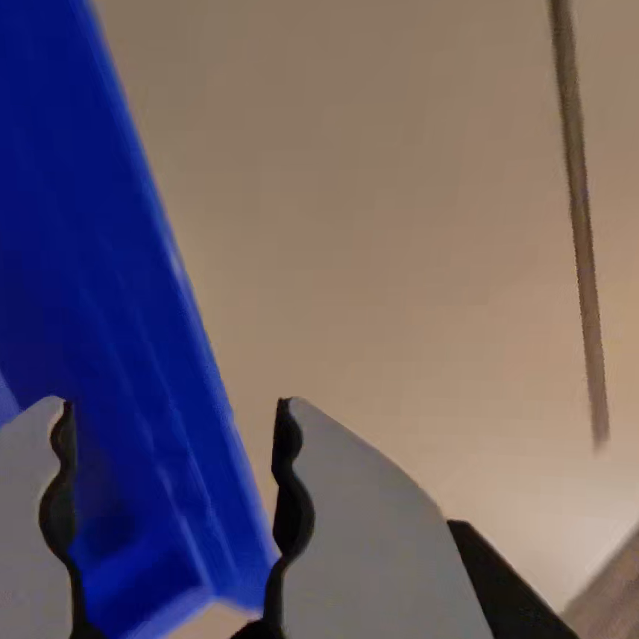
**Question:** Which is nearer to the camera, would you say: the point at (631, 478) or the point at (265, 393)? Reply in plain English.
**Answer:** That's the point at (265, 393).

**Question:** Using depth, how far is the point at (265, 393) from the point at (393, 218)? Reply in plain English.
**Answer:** Roughly 0.129 meters in a straight line.

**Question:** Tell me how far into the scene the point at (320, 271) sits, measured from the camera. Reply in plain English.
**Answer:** Close to 0.349 meters.

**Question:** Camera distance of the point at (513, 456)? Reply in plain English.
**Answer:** Somewhere near 0.500 meters.

